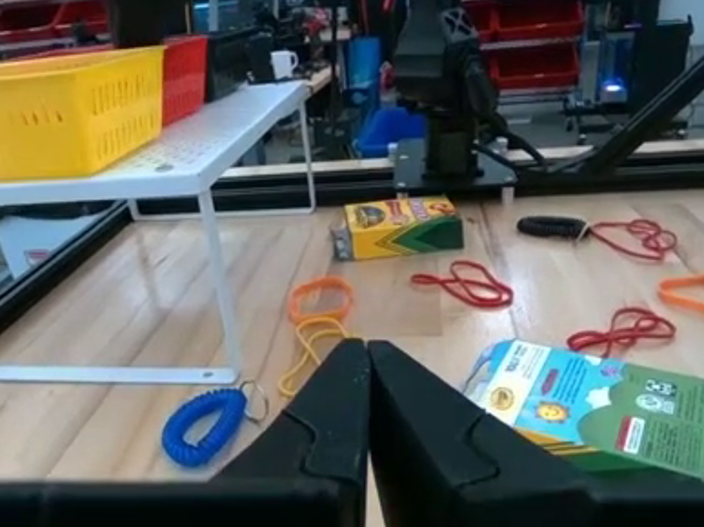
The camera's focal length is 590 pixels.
Q: need distance the surface at (650, 324) to the surface at (422, 424)
A: 366 mm
Q: Give the depth of the surface at (493, 249) relative to the camera.
A: 511 mm
Q: How far into the scene is the surface at (650, 324), counting from the camera?
A: 389 mm
Q: Camera distance of the surface at (31, 460)?
A: 311 mm
